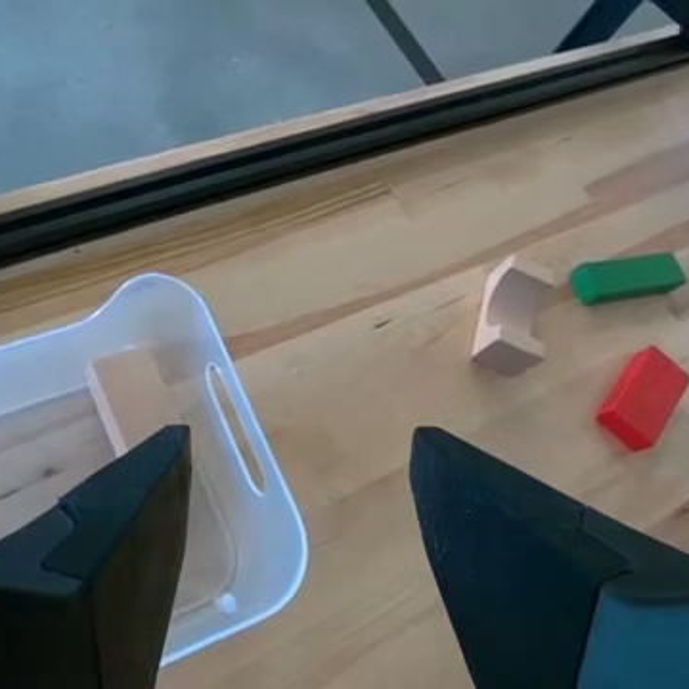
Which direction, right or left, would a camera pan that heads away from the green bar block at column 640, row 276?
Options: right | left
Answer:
left
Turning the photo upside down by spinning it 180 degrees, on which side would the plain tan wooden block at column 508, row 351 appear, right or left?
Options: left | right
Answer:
left
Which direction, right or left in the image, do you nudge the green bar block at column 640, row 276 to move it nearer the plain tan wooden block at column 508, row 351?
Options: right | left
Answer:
left
